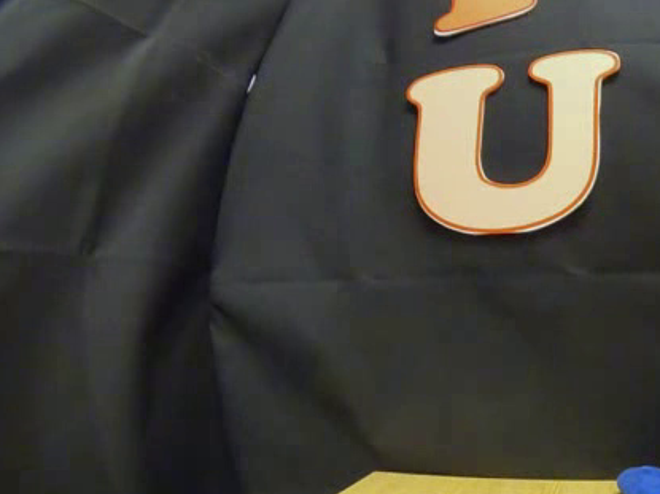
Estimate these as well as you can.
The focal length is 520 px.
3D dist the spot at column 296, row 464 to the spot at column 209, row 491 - 0.156 meters
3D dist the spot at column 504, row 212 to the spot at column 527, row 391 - 0.292 meters
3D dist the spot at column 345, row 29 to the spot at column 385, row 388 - 0.739 meters
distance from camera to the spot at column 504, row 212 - 0.693 meters
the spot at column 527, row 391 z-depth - 0.631 meters
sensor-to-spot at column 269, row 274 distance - 0.809 meters
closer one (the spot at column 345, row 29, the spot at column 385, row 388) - the spot at column 385, row 388
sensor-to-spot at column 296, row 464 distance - 0.748 meters
